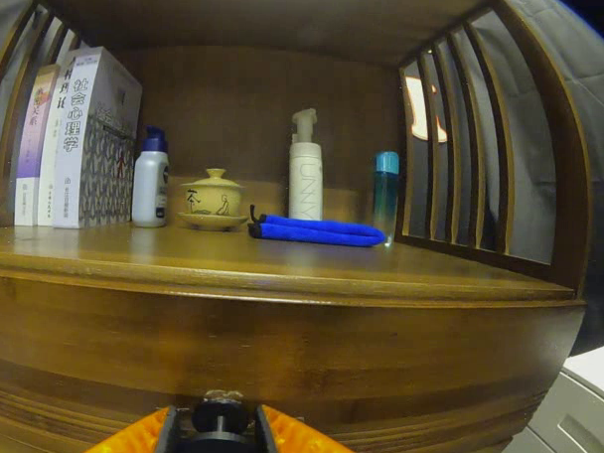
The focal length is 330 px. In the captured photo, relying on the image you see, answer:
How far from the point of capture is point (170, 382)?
0.415 ft

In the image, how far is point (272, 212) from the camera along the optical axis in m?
0.496

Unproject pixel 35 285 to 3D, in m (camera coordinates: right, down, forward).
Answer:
(-0.125, 0.029, 0.114)

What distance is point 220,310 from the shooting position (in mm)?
133

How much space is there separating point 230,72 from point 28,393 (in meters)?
0.550

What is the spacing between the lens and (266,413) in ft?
0.389

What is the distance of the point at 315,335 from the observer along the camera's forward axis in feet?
0.460

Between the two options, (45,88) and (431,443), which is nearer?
(431,443)

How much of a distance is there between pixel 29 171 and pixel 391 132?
1.763 ft

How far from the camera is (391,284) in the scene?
0.519 ft

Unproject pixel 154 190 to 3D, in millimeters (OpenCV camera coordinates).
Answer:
(-168, -53, 349)

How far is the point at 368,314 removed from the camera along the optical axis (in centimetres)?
14.7

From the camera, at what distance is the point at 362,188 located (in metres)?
0.525

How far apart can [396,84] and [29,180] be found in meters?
0.588

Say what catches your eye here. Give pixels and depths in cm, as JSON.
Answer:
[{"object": "tabletop", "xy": [187, 262], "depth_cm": 15.4}, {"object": "drawer", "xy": [207, 355], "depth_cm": 13.0}]

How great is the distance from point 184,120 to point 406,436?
524mm

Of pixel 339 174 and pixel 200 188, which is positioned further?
pixel 339 174

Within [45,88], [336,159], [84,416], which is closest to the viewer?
[84,416]
